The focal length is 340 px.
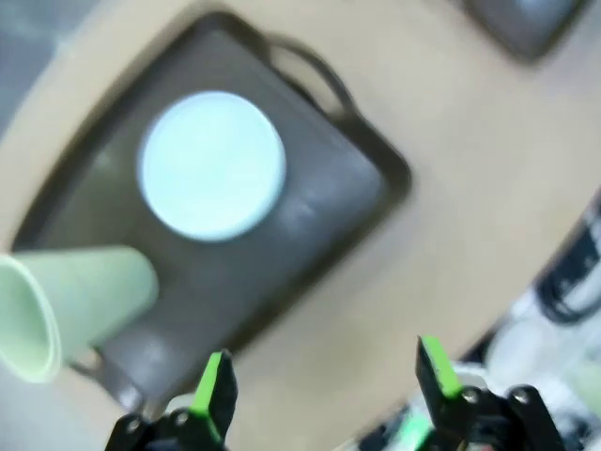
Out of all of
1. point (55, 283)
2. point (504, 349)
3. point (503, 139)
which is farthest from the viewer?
point (504, 349)

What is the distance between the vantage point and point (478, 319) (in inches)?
11.91

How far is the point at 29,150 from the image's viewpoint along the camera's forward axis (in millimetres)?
328

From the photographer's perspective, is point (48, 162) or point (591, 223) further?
point (591, 223)

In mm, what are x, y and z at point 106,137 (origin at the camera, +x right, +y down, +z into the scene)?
(-206, -99, 314)

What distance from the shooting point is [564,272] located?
41.2 centimetres

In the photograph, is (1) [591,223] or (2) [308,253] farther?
(1) [591,223]

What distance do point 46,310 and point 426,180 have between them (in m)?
0.312

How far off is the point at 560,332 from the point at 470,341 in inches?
11.63

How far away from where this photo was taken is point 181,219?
256mm

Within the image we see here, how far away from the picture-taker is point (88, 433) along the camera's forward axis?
355 mm

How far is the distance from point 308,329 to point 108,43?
38.7 centimetres

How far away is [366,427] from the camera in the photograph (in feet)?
1.059

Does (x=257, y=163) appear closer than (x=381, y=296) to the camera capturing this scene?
Yes

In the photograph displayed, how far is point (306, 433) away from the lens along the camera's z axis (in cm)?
32.8

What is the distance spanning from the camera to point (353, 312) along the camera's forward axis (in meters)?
0.312

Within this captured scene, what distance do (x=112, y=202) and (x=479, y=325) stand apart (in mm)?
396

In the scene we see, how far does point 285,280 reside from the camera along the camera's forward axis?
310mm

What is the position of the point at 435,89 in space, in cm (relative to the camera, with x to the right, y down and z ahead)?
(12.8, -13.3, 28.7)

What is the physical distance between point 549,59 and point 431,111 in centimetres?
17.4

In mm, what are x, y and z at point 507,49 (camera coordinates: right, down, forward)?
(217, -190, 275)

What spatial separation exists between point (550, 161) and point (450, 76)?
0.138 meters

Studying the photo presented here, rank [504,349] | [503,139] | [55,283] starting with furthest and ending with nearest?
[504,349] > [503,139] > [55,283]
